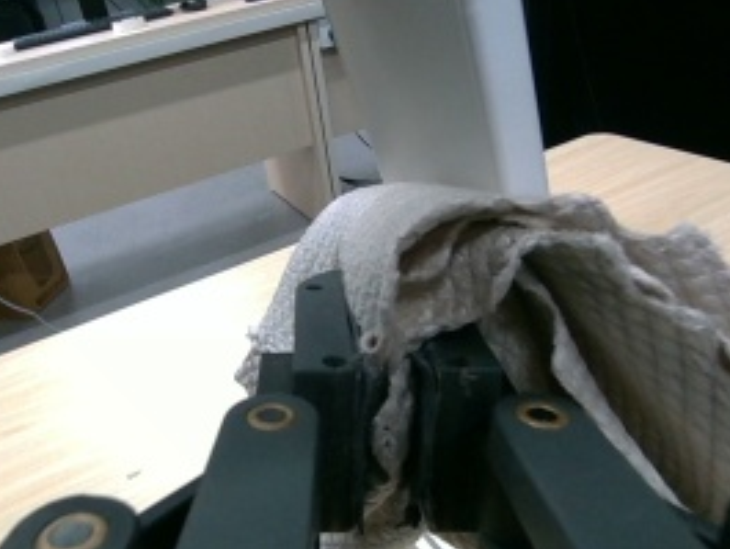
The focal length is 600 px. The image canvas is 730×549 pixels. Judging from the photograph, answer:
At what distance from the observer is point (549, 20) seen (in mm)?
1487

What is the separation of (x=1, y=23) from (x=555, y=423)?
9.144 feet

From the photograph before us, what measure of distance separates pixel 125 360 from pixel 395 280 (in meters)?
0.42

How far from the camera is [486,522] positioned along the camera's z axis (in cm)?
7.9

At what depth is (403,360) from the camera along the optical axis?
0.09 m

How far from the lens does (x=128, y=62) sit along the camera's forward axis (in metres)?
1.43

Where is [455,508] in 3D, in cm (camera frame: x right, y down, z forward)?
(1.2, 3.2, 8.2)

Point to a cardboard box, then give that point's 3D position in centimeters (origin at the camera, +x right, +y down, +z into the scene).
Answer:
[15,271], at (-105.6, -0.8, 172.6)

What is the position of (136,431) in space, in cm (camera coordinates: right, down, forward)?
(-15.3, 10.5, 38.8)

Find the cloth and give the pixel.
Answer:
(621, 307)

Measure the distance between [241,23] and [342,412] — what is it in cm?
162.5

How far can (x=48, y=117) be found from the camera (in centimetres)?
141.4

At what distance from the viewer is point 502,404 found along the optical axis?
7.5cm

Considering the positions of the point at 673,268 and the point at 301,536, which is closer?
the point at 301,536

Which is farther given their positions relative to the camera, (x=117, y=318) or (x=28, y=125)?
(x=28, y=125)

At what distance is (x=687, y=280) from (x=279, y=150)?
5.743 feet

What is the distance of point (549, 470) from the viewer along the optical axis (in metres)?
0.06

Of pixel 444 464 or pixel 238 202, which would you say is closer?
pixel 444 464

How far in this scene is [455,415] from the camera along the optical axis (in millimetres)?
78
